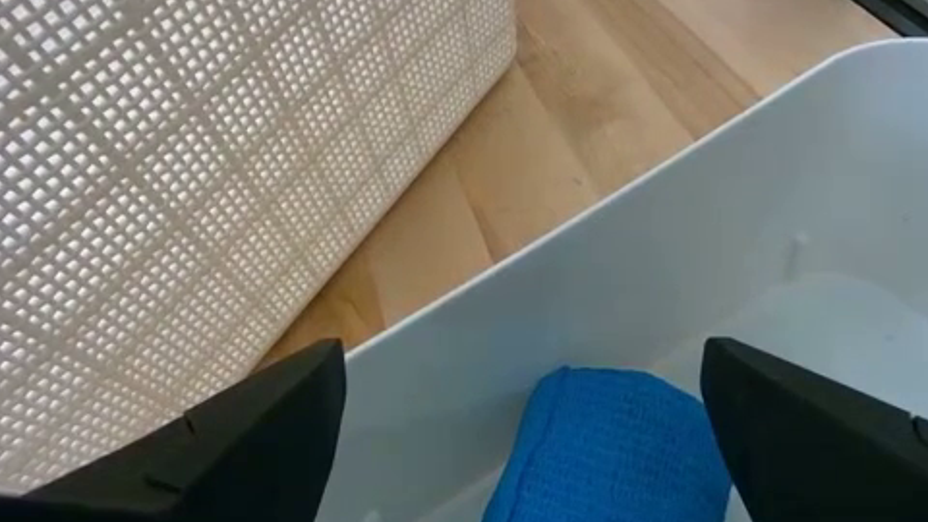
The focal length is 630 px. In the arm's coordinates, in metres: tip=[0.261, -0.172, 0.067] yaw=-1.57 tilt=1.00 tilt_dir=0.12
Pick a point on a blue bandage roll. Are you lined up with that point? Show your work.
Blue bandage roll: at (598, 476)
Where the gripper would land if lowered vertically: (549, 442)
Offset right in the image: about 0.010 m
Offset up in the image: about -0.009 m
Image right, in the arm's axes = (cos(yaw), sin(yaw)) = (cos(-1.57), sin(-1.57)) = (0.001, -1.000)
Image up, in the arm's axes = (-sin(yaw), cos(yaw)) = (1.000, 0.001)
Move = offset right * image right + offset up * image up = 0.010 * (0.001, -1.000) + (-0.009) * (1.000, 0.001) = (-0.009, -0.010) m
New position = tip + move = (0.261, -0.172) + (-0.009, -0.010) = (0.252, -0.182) m
Length of the move = sqrt((-0.009)^2 + (-0.010)^2) = 0.013 m
Lined up (within 0.02 m)? 0.013 < 0.02, so yes
